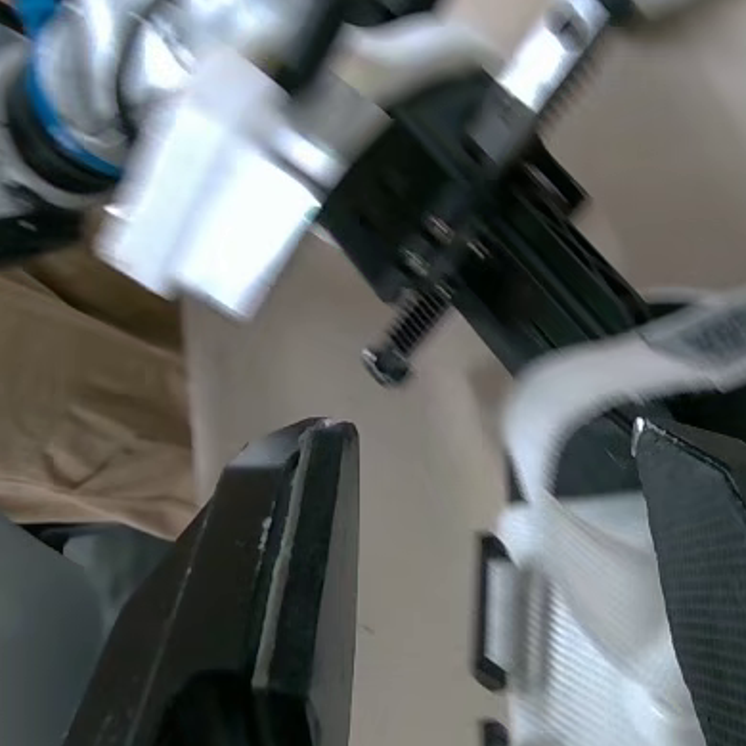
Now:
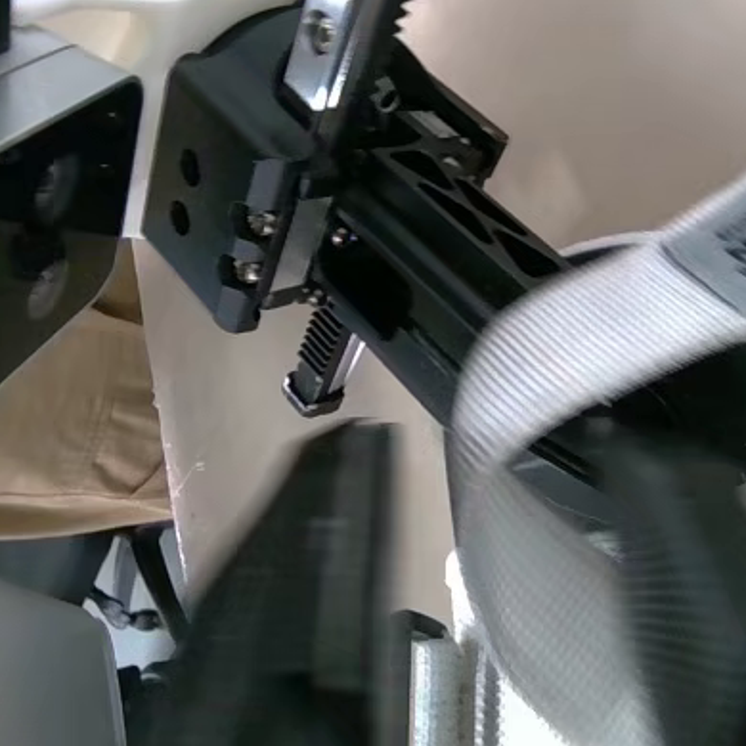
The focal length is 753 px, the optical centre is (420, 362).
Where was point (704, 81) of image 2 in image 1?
[733, 184]
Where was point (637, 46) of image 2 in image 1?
[682, 151]
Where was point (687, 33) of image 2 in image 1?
[722, 148]
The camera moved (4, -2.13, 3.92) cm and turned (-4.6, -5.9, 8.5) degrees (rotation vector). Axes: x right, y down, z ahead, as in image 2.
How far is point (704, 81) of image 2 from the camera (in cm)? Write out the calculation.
Match in image 1: (733, 184)
Lens distortion: small
Without the rotation = (733, 184) rotated by (4.6, 5.9, -8.5) degrees = (800, 54)
Disparity in x = 800 − 704 = 96 px
Pixels from centre = 800 − 420 = 380 px
Depth = (focal length × move right − pixels from centre × move ahead) / disparity = (753 × 4 − 380 × 3.92) / 96 = (3012 − 1489.6) / 96 = 1522.4 / 96 = 15.9 cm
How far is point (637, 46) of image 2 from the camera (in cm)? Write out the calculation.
Match in image 1: (682, 151)
Lens distortion: small
Without the rotation = (682, 151) rotated by (4.6, 5.9, -8.5) degrees = (740, 29)
Disparity in x = 740 − 637 = 103 px
Pixels from centre = 740 − 420 = 320 px
Depth = (focal length × move right − pixels from centre × move ahead) / disparity = (753 × 4 − 320 × 3.92) / 103 = (3012 − 1254.4) / 103 = 1757.6 / 103 = 17.1 cm
